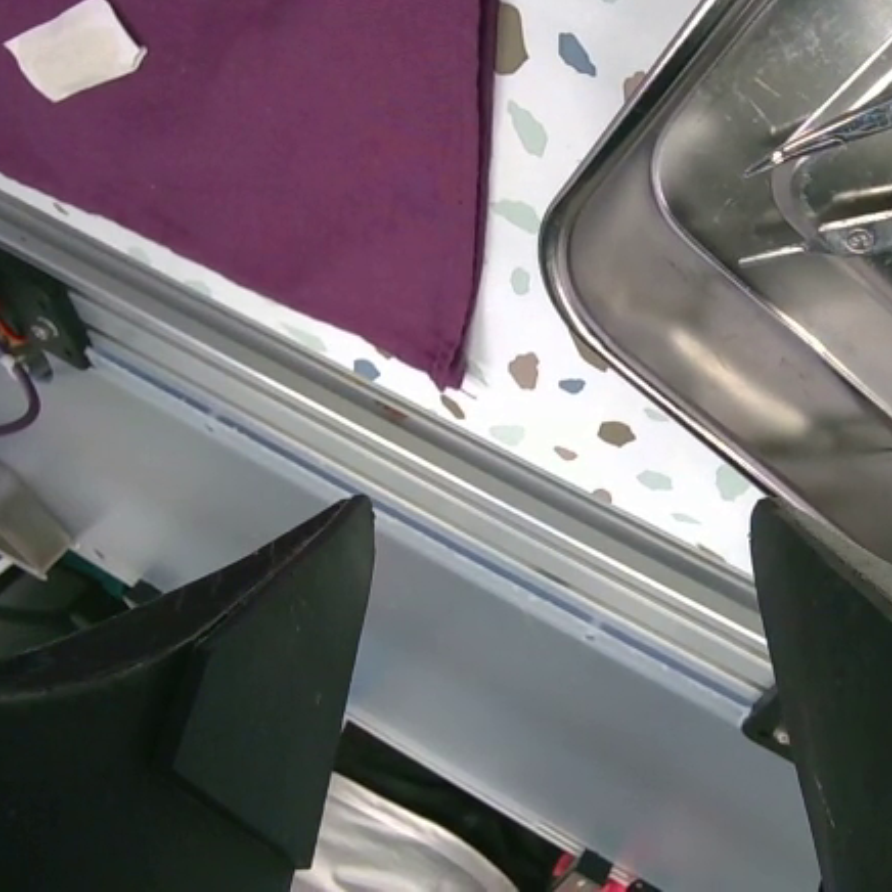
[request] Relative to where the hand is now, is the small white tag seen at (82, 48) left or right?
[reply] left
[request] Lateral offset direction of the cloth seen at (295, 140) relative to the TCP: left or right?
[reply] left
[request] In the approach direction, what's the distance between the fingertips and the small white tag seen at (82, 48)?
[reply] approx. 18.5 cm
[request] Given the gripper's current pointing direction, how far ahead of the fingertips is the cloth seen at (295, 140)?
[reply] approx. 14.6 cm
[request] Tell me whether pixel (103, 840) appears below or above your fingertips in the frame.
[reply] below
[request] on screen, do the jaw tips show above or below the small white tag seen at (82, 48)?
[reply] below
